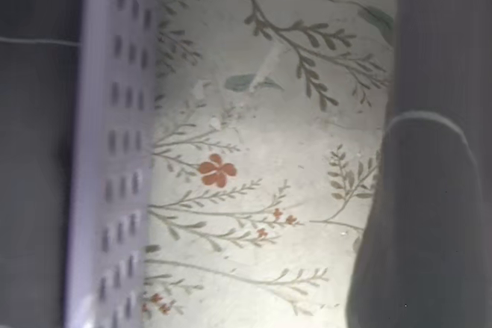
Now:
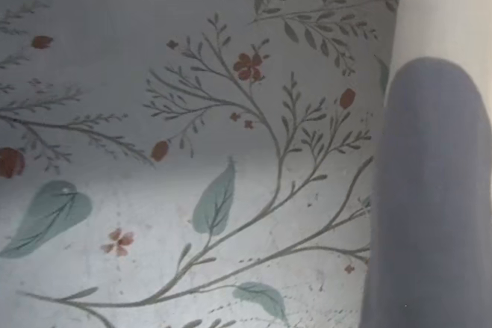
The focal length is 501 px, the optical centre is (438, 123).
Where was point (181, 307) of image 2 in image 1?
[313, 7]
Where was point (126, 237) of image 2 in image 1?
out of view
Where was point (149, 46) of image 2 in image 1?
out of view
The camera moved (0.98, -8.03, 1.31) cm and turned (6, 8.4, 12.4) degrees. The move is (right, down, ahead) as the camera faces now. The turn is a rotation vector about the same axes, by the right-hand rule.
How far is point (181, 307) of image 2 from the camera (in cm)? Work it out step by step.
In image 1: (313, 7)
Lens distortion: small, but non-square pixels can throw off triangulation
Estimated depth ~ 20.7 cm
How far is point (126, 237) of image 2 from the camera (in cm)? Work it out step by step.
In image 1: out of view, so can't triangulate
Estimated depth ~ 20.4 cm
